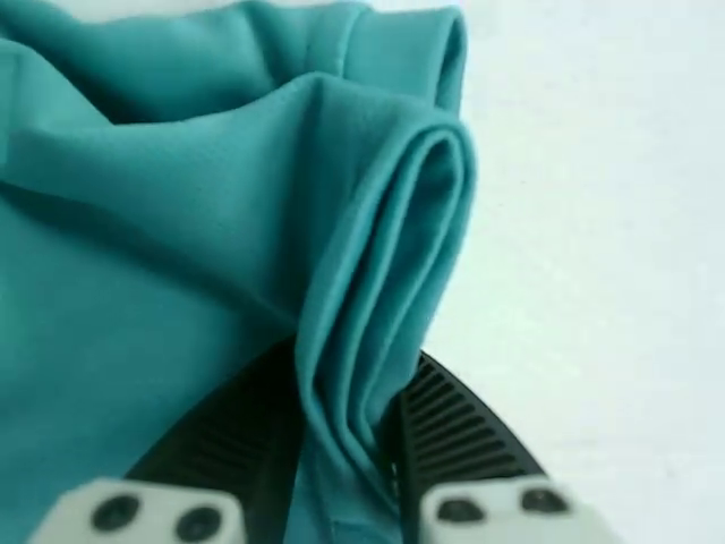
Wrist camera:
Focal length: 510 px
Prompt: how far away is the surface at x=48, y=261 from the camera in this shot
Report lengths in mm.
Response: 121 millimetres.

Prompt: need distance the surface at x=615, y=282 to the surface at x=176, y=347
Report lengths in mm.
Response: 127 millimetres.

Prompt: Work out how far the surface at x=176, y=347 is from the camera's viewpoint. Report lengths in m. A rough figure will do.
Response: 0.13 metres.

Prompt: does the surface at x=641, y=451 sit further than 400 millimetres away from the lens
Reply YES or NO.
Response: NO.

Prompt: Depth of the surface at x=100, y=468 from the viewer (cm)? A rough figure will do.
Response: 13 centimetres.

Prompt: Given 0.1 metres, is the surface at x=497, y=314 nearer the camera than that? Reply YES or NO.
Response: NO.

